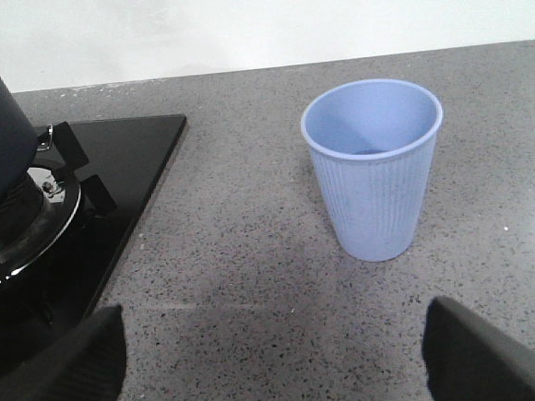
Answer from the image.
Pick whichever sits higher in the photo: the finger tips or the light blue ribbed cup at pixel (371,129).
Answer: The light blue ribbed cup at pixel (371,129).
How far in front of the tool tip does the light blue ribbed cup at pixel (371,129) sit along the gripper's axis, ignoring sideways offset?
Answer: 21.7 centimetres.
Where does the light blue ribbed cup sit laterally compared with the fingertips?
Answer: 6.8 centimetres to the right.
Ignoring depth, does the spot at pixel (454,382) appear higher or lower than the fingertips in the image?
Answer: Lower.
